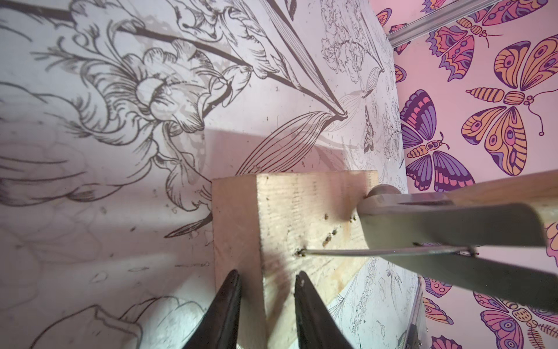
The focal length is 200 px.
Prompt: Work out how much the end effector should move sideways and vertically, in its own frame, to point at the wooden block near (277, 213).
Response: right: 0.4 cm, then up: 2.7 cm

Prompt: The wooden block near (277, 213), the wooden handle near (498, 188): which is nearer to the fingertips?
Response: the wooden block

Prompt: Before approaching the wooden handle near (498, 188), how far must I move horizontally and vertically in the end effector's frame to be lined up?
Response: right: 11.8 cm, then up: 3.5 cm

